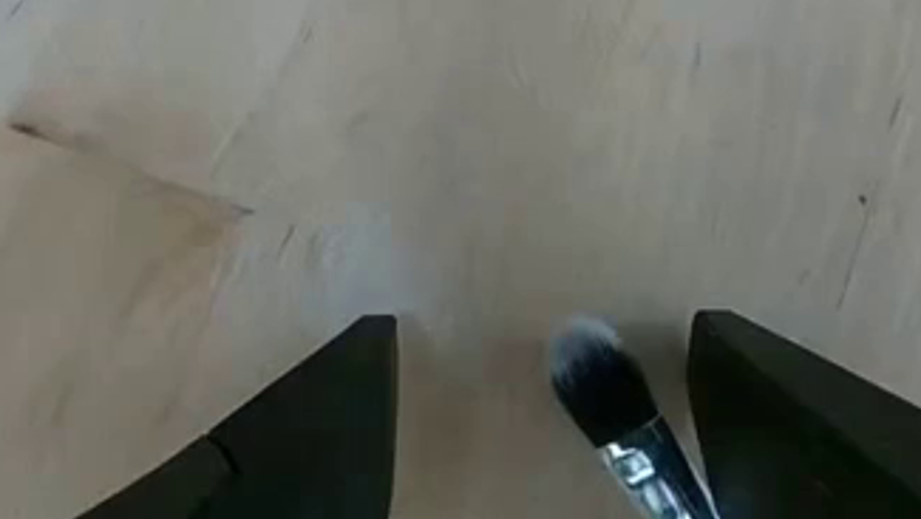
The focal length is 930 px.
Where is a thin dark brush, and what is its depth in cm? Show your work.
Pixel: (599, 381)
Edges: (569, 323), (625, 435)
Span in the image = √((625 − 569)² + (435 − 323)²) = 125 px
Physical span ≈ 1.5 cm
Depth = focal length × physical span / span in the image = 930 × 1.5 / 125 = 11.2 cm
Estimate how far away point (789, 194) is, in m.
0.112
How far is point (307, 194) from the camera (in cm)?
11.5
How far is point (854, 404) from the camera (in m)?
0.080
